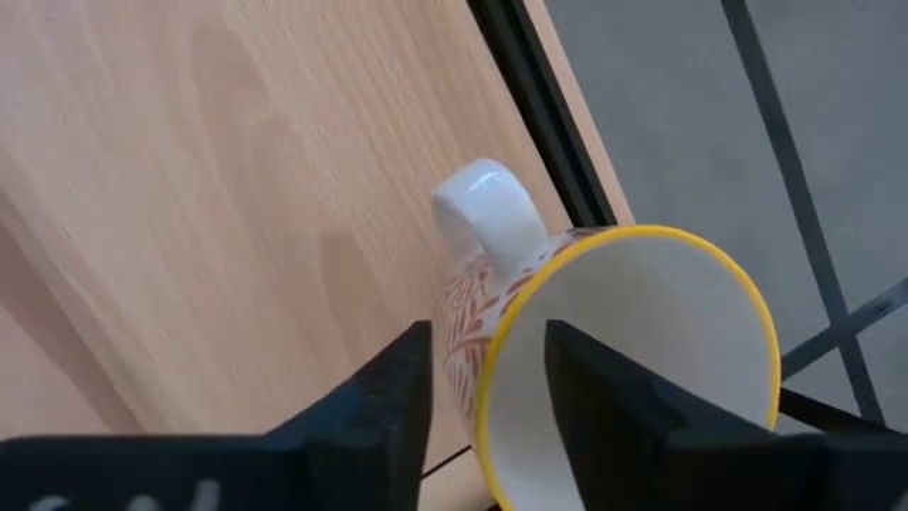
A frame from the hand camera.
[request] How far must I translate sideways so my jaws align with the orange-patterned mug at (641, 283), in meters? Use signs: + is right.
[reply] 0.045
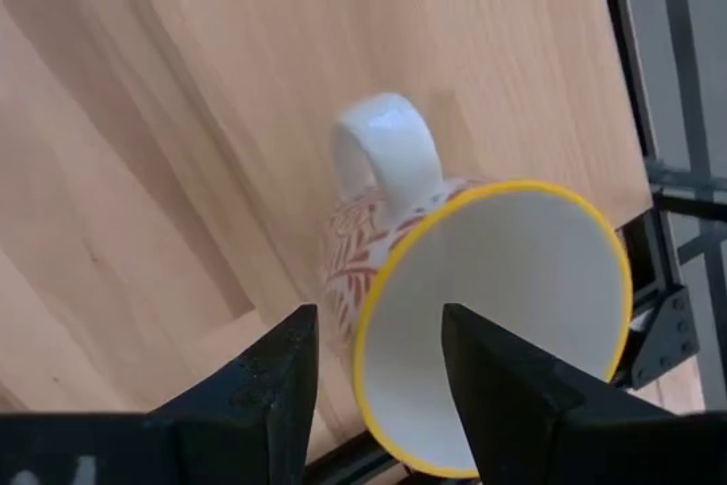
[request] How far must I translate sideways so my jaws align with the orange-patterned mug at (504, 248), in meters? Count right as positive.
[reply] 0.036
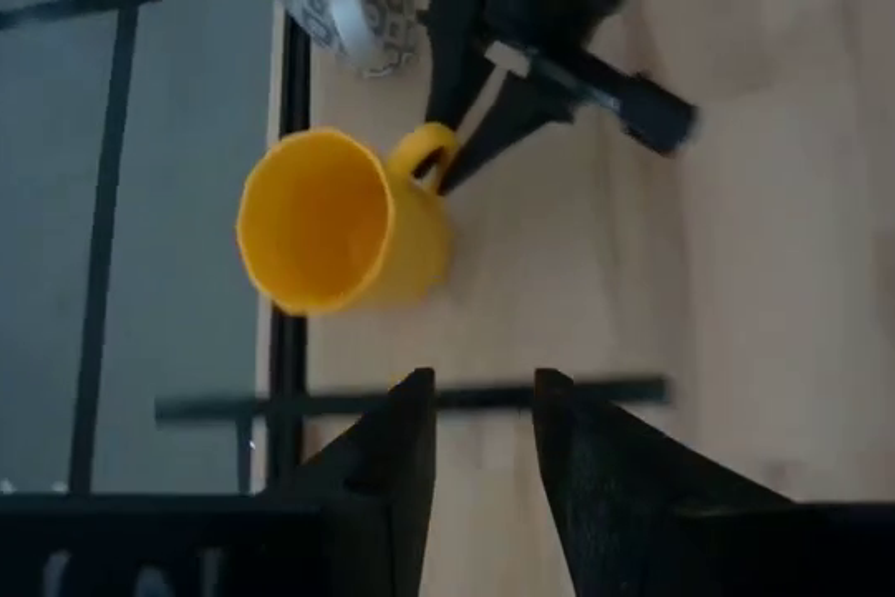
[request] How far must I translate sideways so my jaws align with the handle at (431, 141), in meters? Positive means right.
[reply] -0.017
